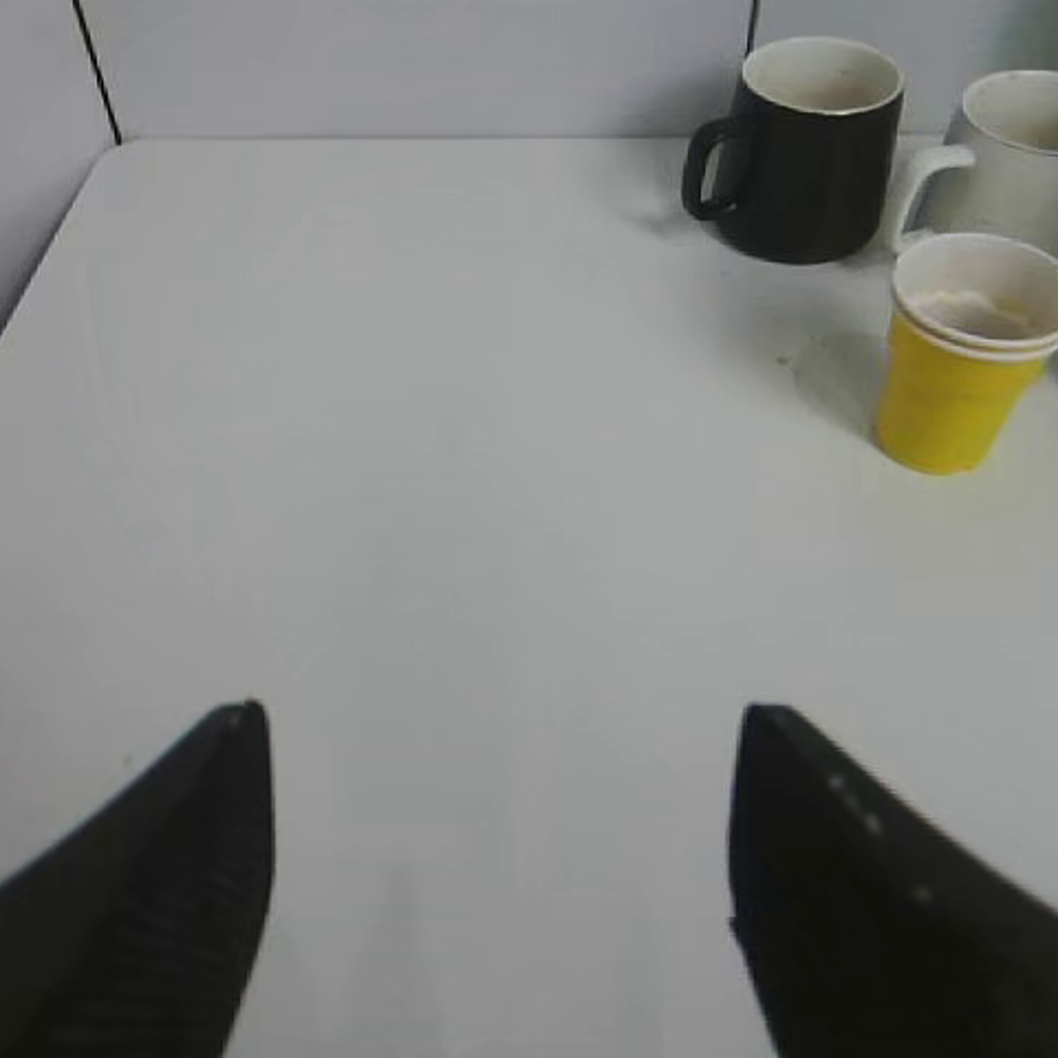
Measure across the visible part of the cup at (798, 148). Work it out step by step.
Physical size ~ 9.9 cm
Opposite edges: (697, 130), (888, 164)
Size in the image = sqrt((888 - 697)**2 + (164 - 130)**2) = 194 px
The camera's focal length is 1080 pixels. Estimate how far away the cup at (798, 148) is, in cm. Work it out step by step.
Distance = focal length * physical size / size in the image = 1080 * 9.9 / 194 = 55.1 cm
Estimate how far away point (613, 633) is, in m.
0.422
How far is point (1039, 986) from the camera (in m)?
0.069
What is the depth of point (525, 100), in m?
0.669
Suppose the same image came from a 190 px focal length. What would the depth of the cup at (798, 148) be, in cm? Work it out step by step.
Distance = focal length * physical size / size in the image = 190 * 9.9 / 194 = 9.7 cm
